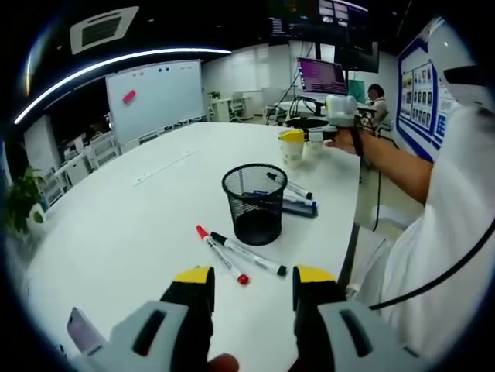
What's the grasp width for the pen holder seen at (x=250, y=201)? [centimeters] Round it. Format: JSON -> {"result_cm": 7}
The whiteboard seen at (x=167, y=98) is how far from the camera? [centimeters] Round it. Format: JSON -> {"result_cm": 111}
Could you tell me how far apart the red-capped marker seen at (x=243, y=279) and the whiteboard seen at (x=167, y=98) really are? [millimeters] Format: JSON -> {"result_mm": 1475}
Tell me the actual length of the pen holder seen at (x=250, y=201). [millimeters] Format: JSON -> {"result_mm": 128}
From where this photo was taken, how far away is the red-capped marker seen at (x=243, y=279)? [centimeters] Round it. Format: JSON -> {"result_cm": 19}
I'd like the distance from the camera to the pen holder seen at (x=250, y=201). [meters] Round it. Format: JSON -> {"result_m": 0.19}
